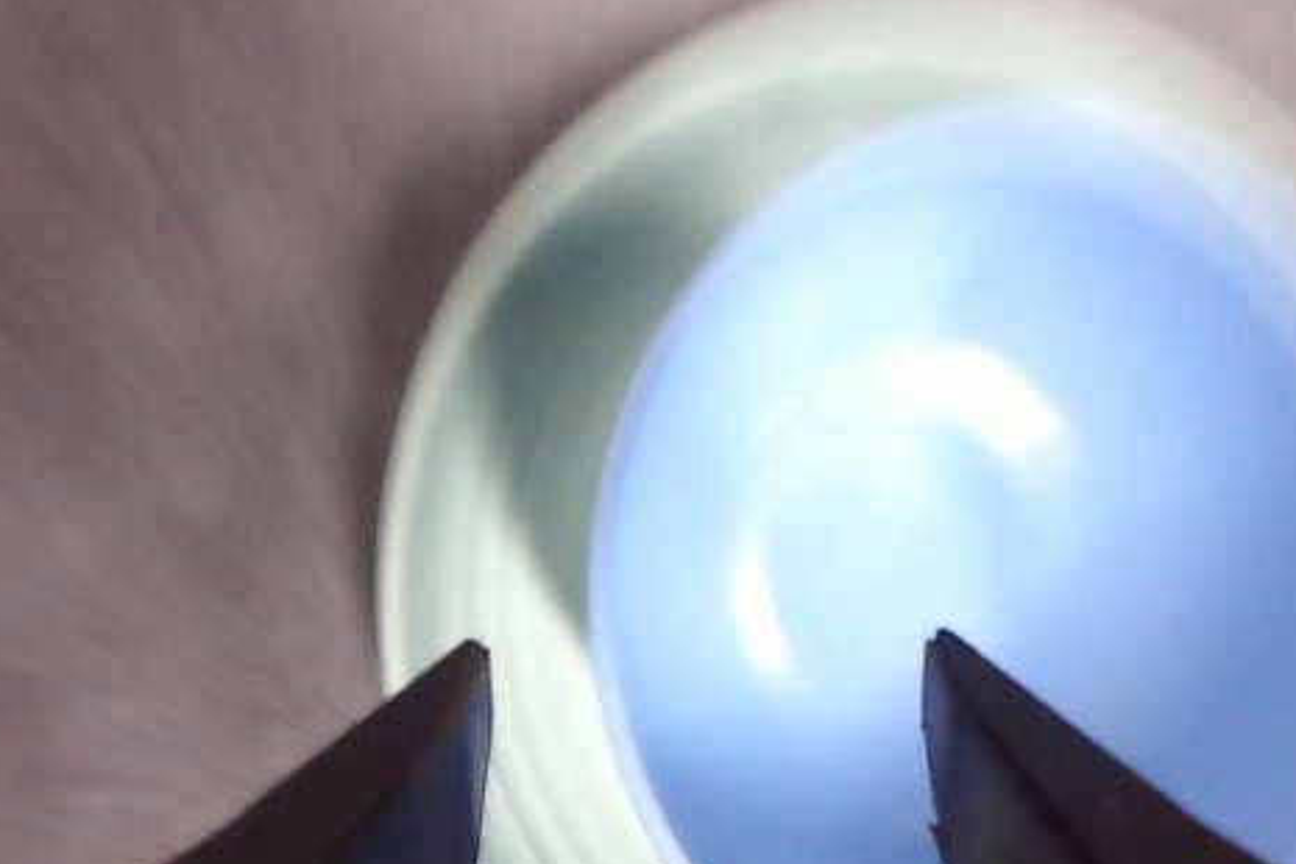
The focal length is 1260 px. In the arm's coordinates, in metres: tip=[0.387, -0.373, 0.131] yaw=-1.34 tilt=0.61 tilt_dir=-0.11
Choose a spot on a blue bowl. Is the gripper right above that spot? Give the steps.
Blue bowl: at (996, 539)
Going straight down, the gripper lands at: (587, 659)
Error right in the image ≈ 0.080 m
Error up in the image ≈ 0.022 m
Image right, in the arm's axes = (cos(yaw), sin(yaw)) = (cos(-1.34), sin(-1.34)) = (0.229, -0.973)
Image up, in the arm's axes = (-sin(yaw), cos(yaw)) = (0.973, 0.229)
Move = error right × image right + error up × image up = 0.080 × (0.229, -0.973) + 0.022 × (0.973, 0.229) = (0.040, -0.073) m
Target = tip + move = (0.387, -0.373) + (0.040, -0.073) = (0.427, -0.446) m
Distance to move = √(0.040² + (-0.073)²) = 0.083 m
Lined up (within 0.02 m)? 0.083 ≥ 0.02, so no
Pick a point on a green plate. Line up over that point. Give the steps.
Green plate: at (494, 422)
Going straight down, the gripper lands at: (587, 659)
Error right in the image ≈ -0.019 m
Error up in the image ≈ 0.039 m
Image right, in the arm's axes = (cos(yaw), sin(yaw)) = (cos(-1.34), sin(-1.34)) = (0.229, -0.973)
Image up, in the arm's axes = (-sin(yaw), cos(yaw)) = (0.973, 0.229)
Move = error right × image right + error up × image up = -0.019 × (0.229, -0.973) + 0.039 × (0.973, 0.229) = (0.034, 0.027) m
Target = tip + move = (0.387, -0.373) + (0.034, 0.027) = (0.421, -0.346) m
Distance to move = √(0.034² + 0.027²) = 0.043 m
Lined up before moving (within 0.02 m)? 0.043 ≥ 0.02, so no
